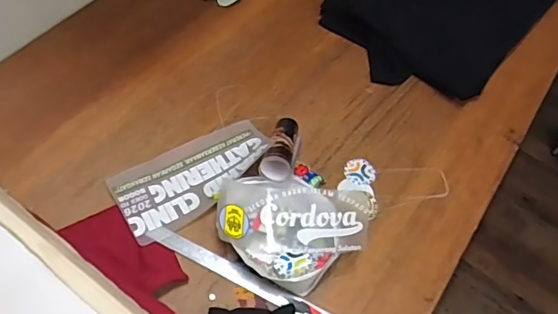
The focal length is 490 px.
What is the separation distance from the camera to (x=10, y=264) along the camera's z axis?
56.4cm

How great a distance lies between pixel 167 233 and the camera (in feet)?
2.584

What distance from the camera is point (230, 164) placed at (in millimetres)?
867

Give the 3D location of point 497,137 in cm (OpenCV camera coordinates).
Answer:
(42.1, -3.8, 97.3)

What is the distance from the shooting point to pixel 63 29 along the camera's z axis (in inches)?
40.90

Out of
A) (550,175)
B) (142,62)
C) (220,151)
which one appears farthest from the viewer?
(550,175)

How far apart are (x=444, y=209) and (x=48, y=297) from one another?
64.0cm

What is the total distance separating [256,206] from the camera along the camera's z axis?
0.799 metres

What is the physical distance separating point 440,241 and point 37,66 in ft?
2.715

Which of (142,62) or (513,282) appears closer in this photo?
(142,62)

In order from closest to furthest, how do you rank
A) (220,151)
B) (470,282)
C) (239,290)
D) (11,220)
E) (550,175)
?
1. (11,220)
2. (239,290)
3. (220,151)
4. (470,282)
5. (550,175)

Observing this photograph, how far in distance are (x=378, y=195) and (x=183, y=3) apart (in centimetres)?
61.5

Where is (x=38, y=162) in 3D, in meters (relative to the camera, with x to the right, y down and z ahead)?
(-0.423, 0.010, 0.849)

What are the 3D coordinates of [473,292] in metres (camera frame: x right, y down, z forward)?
(0.613, 0.425, 1.603)

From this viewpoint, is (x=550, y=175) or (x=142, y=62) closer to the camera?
(x=142, y=62)

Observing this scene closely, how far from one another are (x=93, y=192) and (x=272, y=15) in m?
0.550

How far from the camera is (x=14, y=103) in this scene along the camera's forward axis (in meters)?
0.908

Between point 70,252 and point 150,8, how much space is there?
0.670m

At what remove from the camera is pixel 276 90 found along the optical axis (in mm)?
969

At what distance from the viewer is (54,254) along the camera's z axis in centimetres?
58.2

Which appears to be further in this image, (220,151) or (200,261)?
(220,151)

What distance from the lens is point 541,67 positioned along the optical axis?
1.060 metres

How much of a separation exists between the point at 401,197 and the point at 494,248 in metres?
1.004
